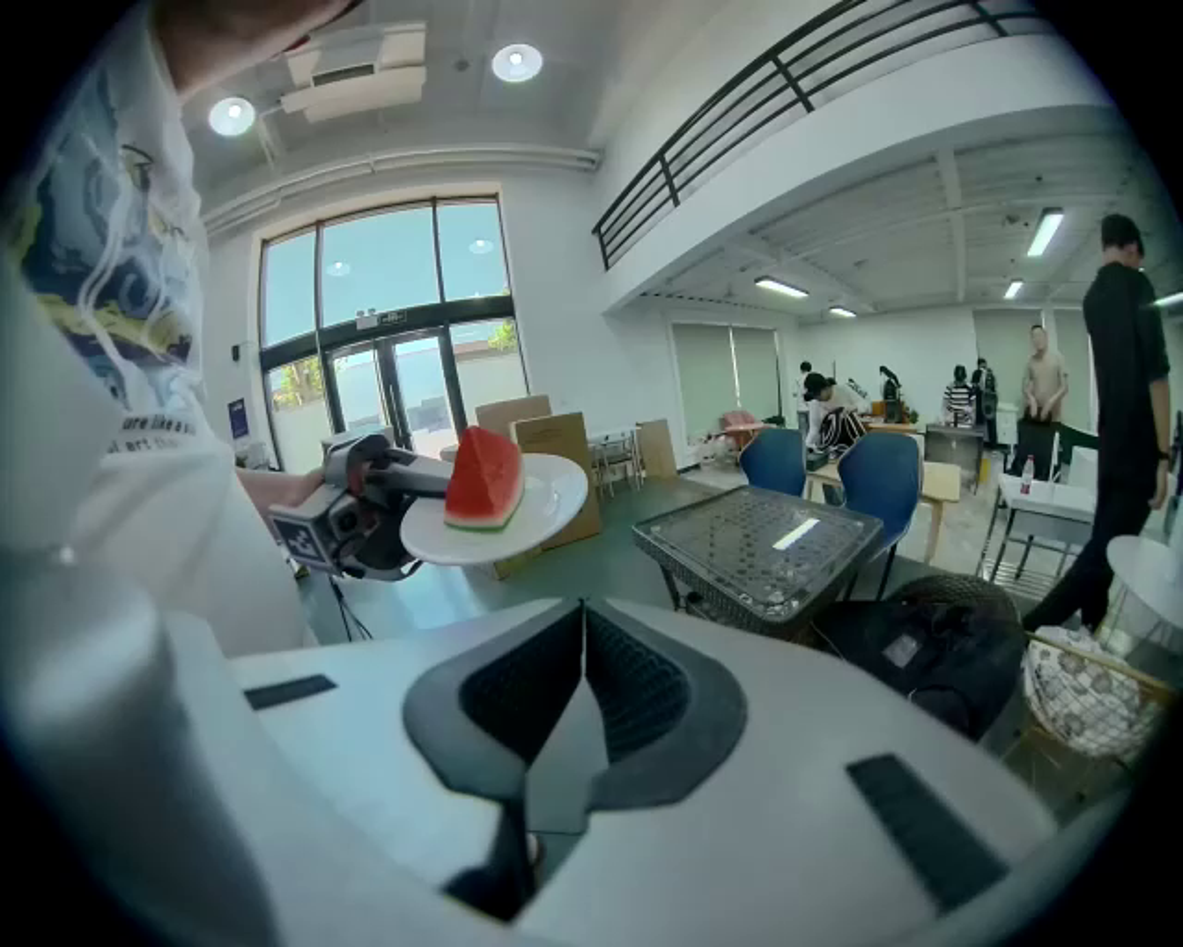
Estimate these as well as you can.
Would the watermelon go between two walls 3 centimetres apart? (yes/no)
No
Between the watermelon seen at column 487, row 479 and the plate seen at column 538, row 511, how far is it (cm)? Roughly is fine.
~4 centimetres
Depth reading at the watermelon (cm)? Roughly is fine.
~19 centimetres
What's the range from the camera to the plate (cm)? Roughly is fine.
~19 centimetres
